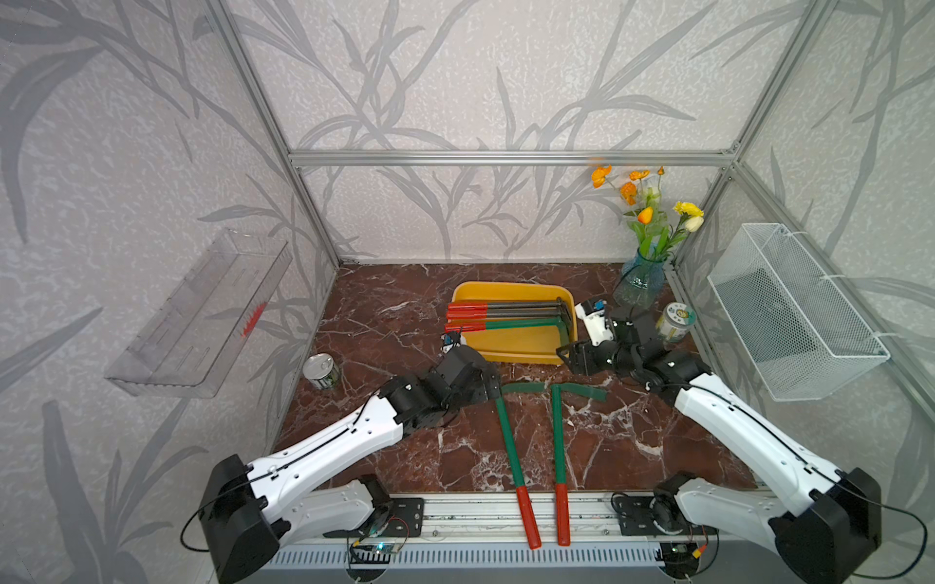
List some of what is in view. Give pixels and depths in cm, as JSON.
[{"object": "white wire mesh basket", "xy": [813, 350], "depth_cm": 61.4}, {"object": "small labelled glass jar", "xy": [674, 322], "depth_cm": 97.6}, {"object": "tin can", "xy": [320, 369], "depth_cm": 91.9}, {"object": "artificial flower bouquet", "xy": [656, 234], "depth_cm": 96.6}, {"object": "blue glass vase", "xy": [640, 282], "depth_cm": 101.9}]
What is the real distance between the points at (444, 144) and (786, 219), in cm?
83.3
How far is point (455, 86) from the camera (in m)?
0.851
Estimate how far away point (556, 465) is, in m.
0.805
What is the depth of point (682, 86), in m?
0.852
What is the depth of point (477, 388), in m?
0.681
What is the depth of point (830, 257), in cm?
72.2
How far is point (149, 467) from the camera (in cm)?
60.3
